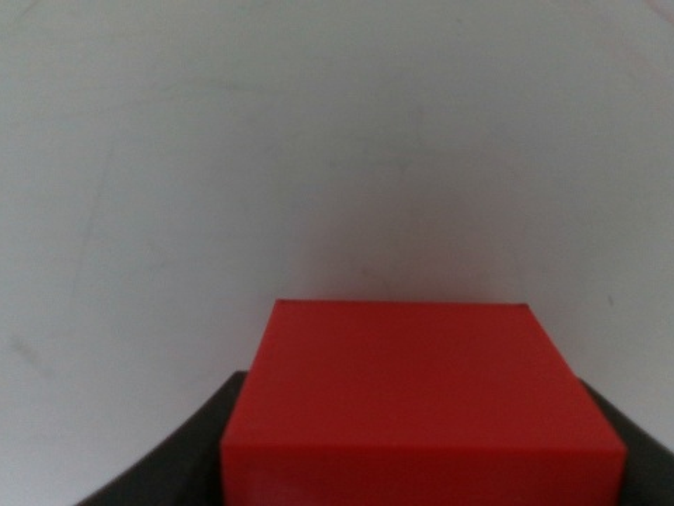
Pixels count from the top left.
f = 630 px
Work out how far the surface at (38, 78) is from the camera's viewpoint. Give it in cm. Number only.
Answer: 12.7
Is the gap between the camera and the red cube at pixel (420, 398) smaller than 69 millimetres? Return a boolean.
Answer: False
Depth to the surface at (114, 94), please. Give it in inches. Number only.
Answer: 5.0
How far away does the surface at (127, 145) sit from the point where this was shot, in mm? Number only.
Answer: 131
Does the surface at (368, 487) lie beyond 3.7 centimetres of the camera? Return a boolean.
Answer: True
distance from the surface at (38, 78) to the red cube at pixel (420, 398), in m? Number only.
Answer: 0.095
